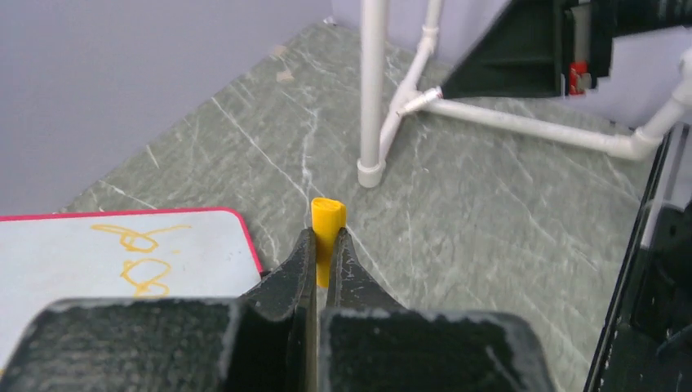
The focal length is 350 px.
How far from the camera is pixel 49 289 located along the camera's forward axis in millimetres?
316

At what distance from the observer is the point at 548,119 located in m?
0.599

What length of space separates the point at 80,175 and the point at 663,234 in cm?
83.4

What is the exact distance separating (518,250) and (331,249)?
41.8 cm

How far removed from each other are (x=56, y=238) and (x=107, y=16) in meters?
0.313

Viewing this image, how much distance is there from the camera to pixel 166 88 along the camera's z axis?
0.590 metres

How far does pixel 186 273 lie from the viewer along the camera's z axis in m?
0.384

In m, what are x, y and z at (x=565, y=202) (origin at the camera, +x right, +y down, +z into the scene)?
(0.315, 0.006, 0.499)

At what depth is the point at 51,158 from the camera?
49.5 cm

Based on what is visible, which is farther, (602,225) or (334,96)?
(334,96)

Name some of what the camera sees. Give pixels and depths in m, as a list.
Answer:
- yellow pen cap (328, 214): 0.135 m

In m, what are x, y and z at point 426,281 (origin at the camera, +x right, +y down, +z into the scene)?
(0.102, 0.104, 0.441)

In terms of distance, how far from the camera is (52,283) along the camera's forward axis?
32.0 centimetres

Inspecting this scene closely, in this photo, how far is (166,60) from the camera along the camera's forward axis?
0.569m

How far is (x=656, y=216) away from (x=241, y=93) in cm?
69.2

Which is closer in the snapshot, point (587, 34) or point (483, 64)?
point (587, 34)

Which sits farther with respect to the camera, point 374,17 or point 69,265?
point 69,265

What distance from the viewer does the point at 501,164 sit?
543 millimetres
